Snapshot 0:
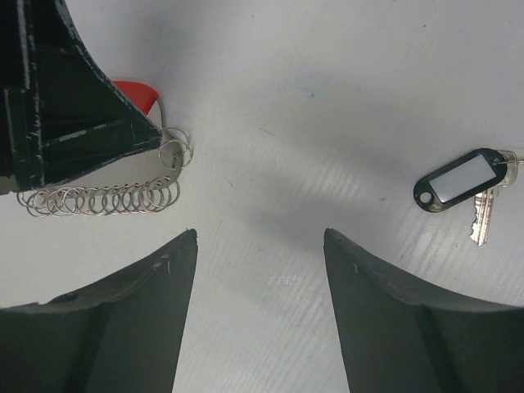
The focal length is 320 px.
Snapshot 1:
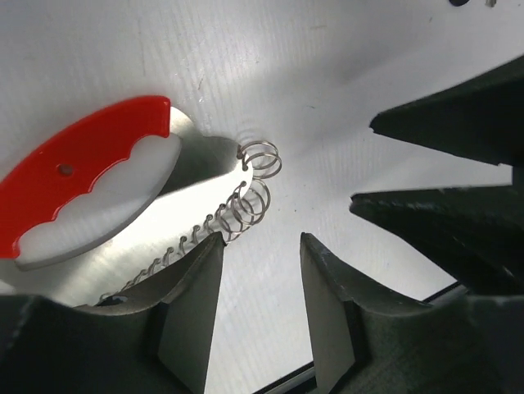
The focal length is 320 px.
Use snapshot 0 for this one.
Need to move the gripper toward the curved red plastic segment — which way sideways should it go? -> Left.
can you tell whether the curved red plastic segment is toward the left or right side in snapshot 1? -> Left.
